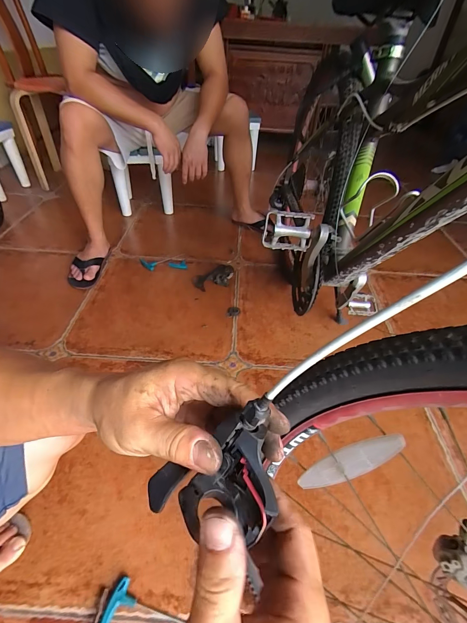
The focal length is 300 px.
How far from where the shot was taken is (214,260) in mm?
1198

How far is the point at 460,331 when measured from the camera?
21.4cm

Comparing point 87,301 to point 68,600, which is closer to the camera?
point 68,600

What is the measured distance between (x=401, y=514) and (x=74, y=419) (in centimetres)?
64.5

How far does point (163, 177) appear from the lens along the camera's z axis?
1218 millimetres

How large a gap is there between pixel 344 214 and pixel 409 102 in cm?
20.9

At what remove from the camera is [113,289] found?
1.012m

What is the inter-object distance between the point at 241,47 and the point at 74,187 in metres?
1.629

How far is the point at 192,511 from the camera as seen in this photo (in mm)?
173

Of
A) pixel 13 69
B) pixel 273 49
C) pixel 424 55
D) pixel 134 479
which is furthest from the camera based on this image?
pixel 273 49

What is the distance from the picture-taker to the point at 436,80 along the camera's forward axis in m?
0.378

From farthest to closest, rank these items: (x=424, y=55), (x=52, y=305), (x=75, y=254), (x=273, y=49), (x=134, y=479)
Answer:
(x=273, y=49) > (x=75, y=254) > (x=52, y=305) > (x=134, y=479) > (x=424, y=55)

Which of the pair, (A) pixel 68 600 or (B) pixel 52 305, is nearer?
(A) pixel 68 600

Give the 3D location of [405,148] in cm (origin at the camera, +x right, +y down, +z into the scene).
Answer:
(46.1, -43.9, 81.2)

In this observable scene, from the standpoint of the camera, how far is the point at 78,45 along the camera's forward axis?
0.753 m

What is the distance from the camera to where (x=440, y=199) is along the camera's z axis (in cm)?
34.3

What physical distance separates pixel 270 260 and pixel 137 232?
0.594 metres

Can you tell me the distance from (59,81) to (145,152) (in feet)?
1.876

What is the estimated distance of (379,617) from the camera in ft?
1.559

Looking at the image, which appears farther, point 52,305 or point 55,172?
point 55,172

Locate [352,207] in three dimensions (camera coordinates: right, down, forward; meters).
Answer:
(0.243, -0.212, 0.616)

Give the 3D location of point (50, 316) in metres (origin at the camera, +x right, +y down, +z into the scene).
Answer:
(-0.557, 0.015, 0.922)

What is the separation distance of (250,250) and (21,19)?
1514 mm
